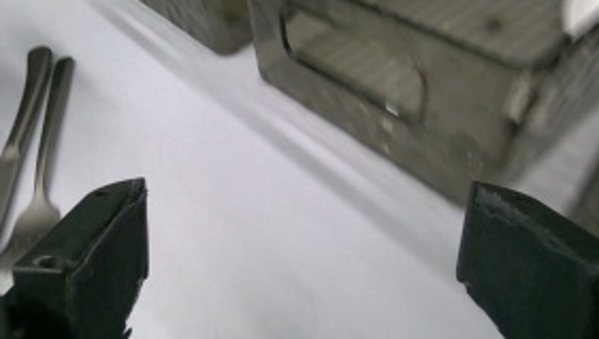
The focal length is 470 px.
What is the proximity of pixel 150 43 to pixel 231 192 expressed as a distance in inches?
6.04

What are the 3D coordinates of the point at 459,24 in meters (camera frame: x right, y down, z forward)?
(0.097, -0.089, 0.296)

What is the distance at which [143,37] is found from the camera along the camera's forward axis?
321mm

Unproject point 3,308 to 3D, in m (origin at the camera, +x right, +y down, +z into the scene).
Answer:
(-0.040, 0.019, 0.059)

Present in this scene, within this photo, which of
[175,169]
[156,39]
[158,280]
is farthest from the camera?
[156,39]

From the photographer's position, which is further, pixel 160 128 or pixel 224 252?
pixel 160 128

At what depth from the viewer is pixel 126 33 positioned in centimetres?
32.7

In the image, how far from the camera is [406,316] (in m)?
0.175

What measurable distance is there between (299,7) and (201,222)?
0.351 feet

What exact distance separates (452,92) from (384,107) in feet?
0.123

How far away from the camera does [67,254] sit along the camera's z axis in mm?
64

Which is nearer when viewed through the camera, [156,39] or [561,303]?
[561,303]

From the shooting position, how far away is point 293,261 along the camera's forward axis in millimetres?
194

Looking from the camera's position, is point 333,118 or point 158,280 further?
point 333,118

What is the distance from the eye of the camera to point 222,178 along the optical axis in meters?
0.227

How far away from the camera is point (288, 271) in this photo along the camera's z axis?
0.626ft

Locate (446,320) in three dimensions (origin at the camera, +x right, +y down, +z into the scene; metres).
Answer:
(0.053, 0.055, 0.174)

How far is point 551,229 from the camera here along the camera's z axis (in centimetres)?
8.0

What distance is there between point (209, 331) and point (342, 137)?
0.377 ft

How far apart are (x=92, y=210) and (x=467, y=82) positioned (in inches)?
5.25

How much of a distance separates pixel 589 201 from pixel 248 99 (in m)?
0.171

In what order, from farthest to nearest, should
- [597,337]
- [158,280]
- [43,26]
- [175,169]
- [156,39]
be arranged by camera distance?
[43,26] > [156,39] > [175,169] > [158,280] > [597,337]

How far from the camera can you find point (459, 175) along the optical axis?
0.195 metres
